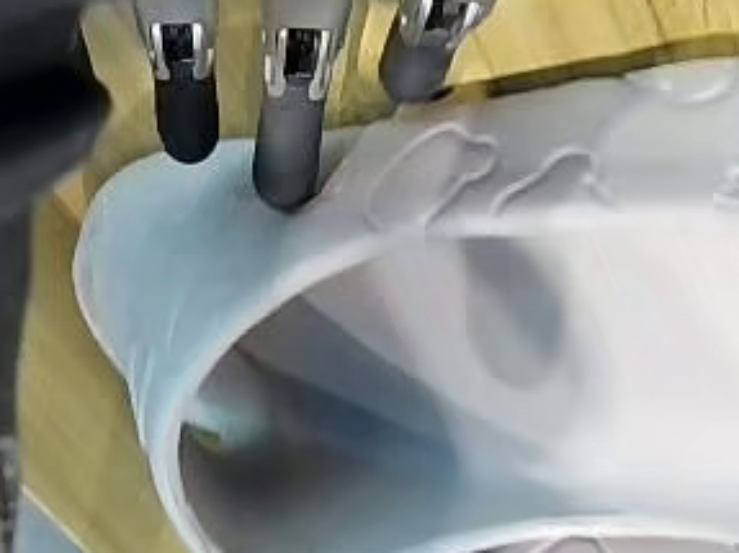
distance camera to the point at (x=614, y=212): 11.6 cm.
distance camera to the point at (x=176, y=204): 16.9 cm.
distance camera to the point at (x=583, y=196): 11.9 cm.
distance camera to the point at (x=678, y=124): 11.9 cm.
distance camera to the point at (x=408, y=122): 14.2 cm.
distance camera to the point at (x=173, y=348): 14.5 cm.
